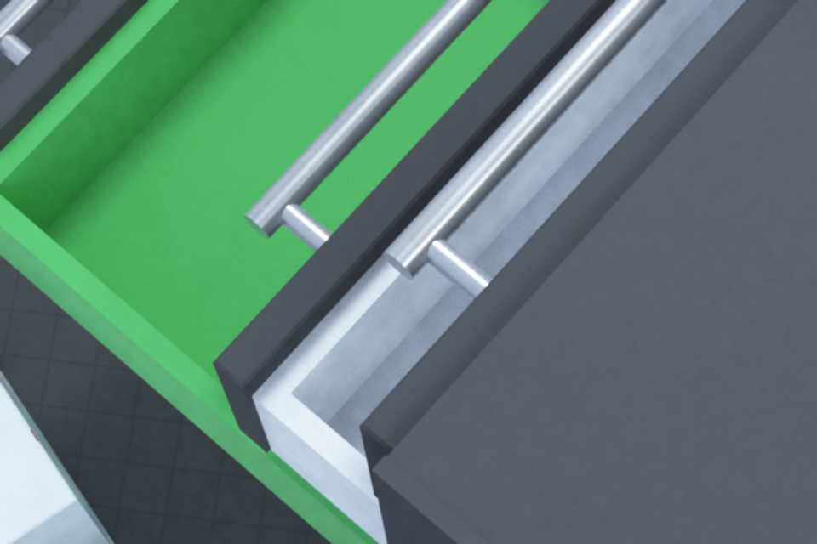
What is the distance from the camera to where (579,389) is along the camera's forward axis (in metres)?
0.631

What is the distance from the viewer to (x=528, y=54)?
2.505 feet

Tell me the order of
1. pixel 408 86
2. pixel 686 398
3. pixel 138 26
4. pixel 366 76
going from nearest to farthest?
1. pixel 686 398
2. pixel 408 86
3. pixel 138 26
4. pixel 366 76

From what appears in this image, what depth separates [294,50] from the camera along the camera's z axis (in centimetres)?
95.2

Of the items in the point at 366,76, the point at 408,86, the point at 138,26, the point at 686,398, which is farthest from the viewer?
the point at 366,76

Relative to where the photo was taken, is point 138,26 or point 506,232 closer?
point 506,232

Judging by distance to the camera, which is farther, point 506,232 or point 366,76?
point 366,76

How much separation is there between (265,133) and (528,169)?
0.166m

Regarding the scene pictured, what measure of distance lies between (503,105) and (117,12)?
0.578ft

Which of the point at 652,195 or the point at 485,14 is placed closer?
the point at 652,195

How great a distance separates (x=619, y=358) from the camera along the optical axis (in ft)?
2.077

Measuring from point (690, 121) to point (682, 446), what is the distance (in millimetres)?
85

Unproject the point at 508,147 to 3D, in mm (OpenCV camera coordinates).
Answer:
(27, -34, 696)

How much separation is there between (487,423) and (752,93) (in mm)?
111

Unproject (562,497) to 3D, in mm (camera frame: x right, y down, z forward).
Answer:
(38, 55, 623)

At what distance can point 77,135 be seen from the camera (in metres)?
0.897

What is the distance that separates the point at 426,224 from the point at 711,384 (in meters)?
0.101

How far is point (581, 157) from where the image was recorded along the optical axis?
839 millimetres

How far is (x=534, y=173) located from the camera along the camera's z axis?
0.815m

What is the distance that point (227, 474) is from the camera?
1099 mm

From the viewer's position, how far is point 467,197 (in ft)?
2.273

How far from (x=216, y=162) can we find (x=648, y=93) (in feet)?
0.587

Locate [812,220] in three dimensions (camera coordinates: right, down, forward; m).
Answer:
(0.102, -0.013, 0.642)
